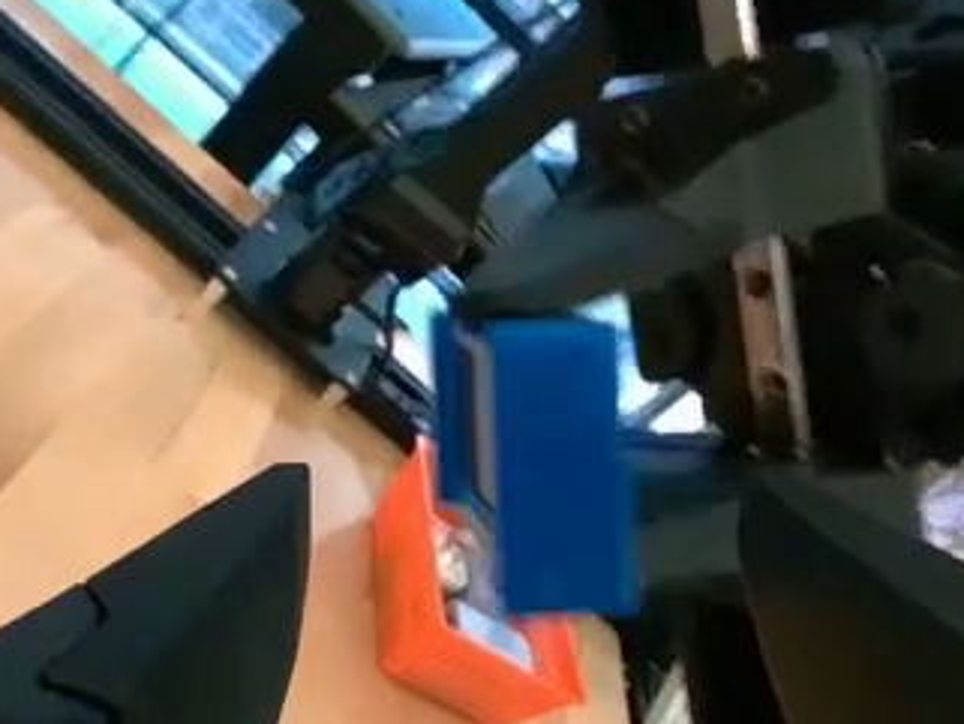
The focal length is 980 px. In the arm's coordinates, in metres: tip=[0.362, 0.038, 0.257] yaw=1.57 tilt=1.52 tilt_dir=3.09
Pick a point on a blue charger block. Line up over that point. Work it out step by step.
Blue charger block: pixel (533, 470)
Where the gripper would land: (492, 535)
Gap right in the image ≈ 0.001 m
Gap up in the image ≈ 0.007 m
Image right, in the arm's axes = (cos(yaw), sin(yaw)) = (cos(1.57), sin(1.57)) = (0.001, 1.000)
Image up, in the arm's axes = (-sin(yaw), cos(yaw)) = (-1.000, 0.001)
Move = gap right * image right + gap up * image up = 0.001 * (0.001, 1.000) + 0.007 * (-1.000, 0.001) = (-0.007, 0.001) m
New position = tip + move = (0.362, 0.038) + (-0.007, 0.001) = (0.355, 0.039) m
Length of the move = sqrt((-0.007)^2 + 0.001^2) = 0.007 m
Lined up already (within 0.02 m)? 0.007 < 0.02, so yes
